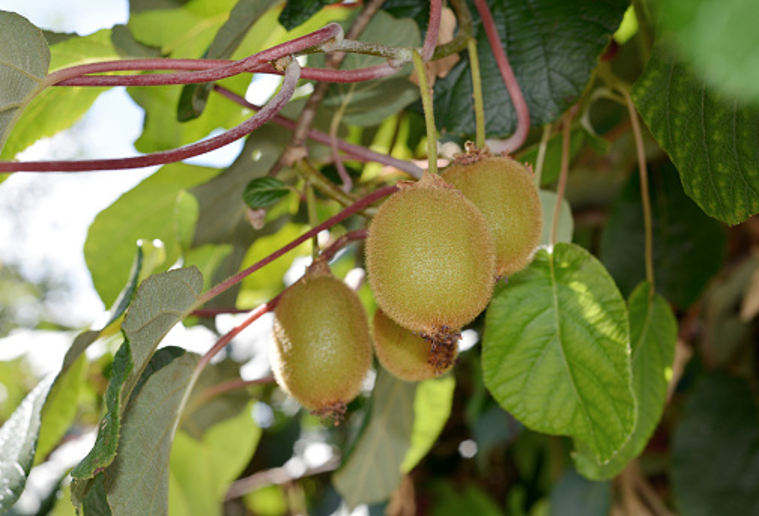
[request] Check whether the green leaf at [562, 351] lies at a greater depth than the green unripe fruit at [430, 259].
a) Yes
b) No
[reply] a
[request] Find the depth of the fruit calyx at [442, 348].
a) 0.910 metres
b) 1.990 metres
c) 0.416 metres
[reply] c
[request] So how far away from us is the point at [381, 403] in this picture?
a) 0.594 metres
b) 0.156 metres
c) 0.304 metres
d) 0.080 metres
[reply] a
